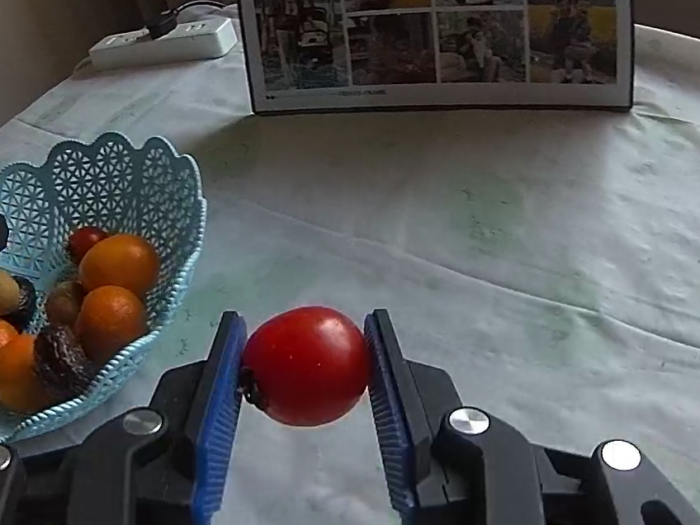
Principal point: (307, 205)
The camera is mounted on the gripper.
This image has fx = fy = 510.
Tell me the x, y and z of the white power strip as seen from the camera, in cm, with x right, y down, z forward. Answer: -11.3, -16.2, 50.7
